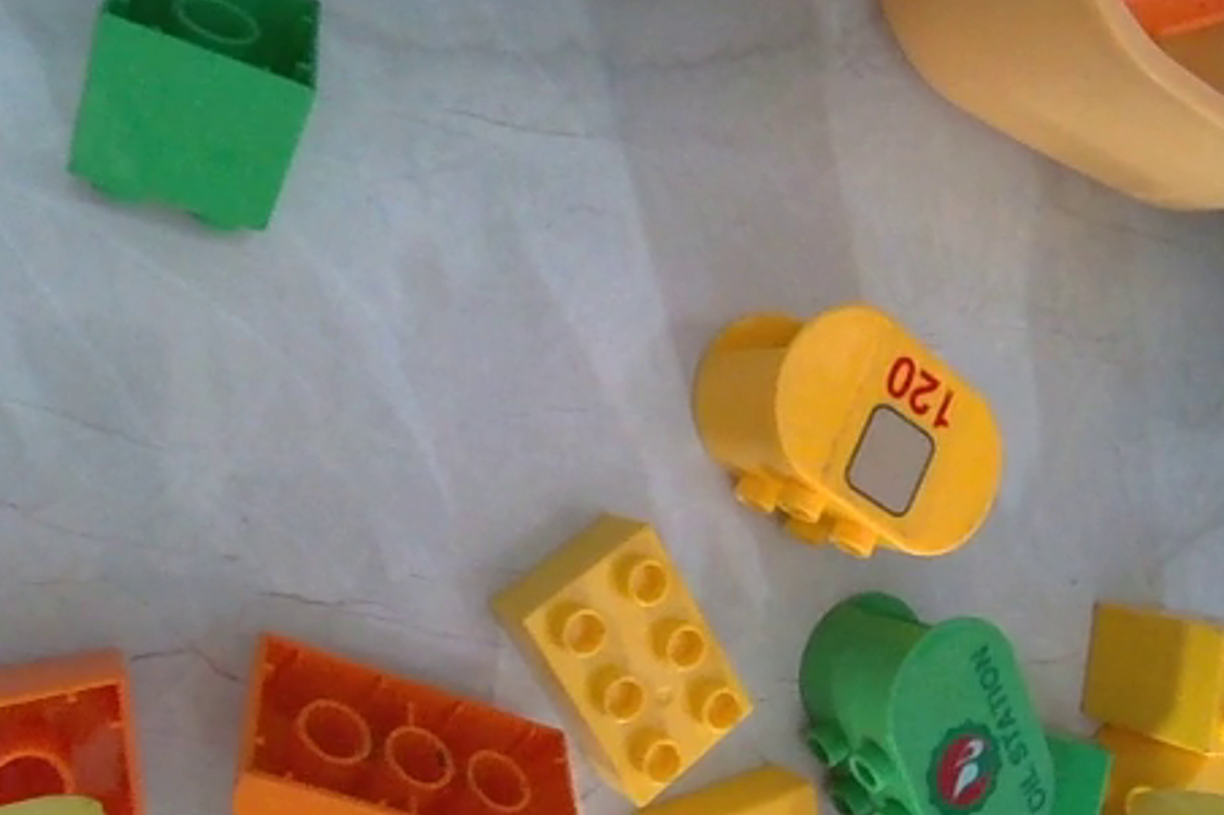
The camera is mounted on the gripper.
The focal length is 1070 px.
Prompt: If you set the sticker next to the yellow six-stud brick at (629, 653) on a table, which would be smaller?
Response: The sticker

Prompt: Imagine someone sliding the red-orange sloped brick at (407, 775) over to the sticker. Right or left, in the image?
Response: Right

Prompt: To bring the red-orange sloped brick at (407, 775) to the yellow six-stud brick at (629, 653), should the robot move it toward the left or the right side of the image?
Response: Right

